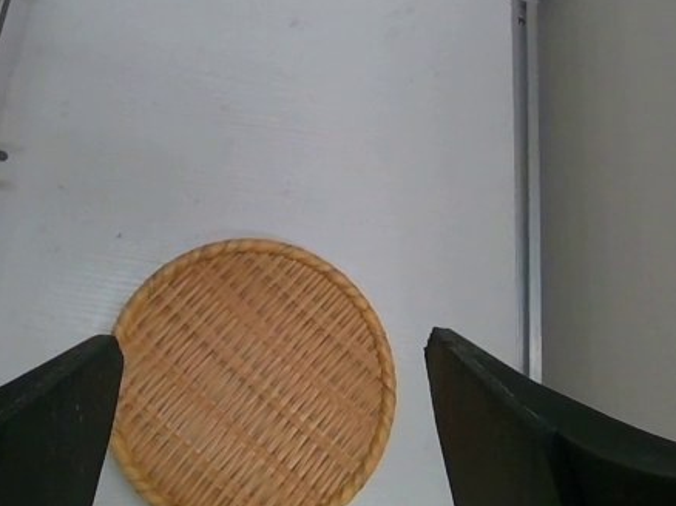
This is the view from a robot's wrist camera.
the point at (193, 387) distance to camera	35.7 cm.
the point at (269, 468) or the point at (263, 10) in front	The point at (269, 468).
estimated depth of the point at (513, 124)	50.1 cm.
